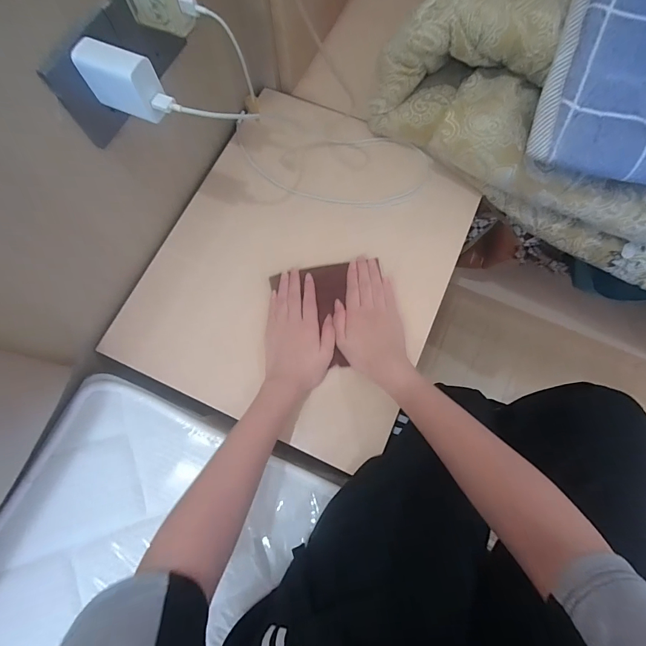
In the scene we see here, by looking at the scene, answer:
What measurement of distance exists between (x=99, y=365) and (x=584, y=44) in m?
0.68

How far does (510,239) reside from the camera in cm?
72.8

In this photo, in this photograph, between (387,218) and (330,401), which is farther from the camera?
(387,218)

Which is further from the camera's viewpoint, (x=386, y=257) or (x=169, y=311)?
(x=386, y=257)

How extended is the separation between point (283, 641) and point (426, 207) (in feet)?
1.83

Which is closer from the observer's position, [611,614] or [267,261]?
[611,614]

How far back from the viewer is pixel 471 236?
0.76 meters

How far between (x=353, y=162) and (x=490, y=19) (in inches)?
9.08

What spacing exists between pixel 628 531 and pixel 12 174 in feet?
2.21

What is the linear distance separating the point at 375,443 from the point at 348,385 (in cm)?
7.7

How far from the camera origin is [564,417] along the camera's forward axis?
17.26 inches

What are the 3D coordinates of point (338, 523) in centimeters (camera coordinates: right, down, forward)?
(1.7, 21.6, 38.9)

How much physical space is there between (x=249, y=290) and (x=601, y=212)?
485 millimetres

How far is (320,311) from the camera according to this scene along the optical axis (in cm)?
47.9

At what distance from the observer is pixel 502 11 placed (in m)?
0.40

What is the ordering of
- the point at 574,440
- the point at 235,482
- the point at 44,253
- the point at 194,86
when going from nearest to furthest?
the point at 235,482 < the point at 44,253 < the point at 574,440 < the point at 194,86

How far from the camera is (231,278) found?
0.52 meters

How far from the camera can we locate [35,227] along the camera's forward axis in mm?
349

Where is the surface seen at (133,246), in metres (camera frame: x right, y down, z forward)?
(-0.243, -0.098, 0.462)

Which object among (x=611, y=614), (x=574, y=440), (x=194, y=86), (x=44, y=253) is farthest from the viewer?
(x=194, y=86)

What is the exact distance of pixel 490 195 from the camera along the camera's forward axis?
53.3 cm

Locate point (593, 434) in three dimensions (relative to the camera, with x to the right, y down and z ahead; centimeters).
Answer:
(31.2, 12.8, 41.5)

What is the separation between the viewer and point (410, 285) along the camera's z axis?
56.6cm
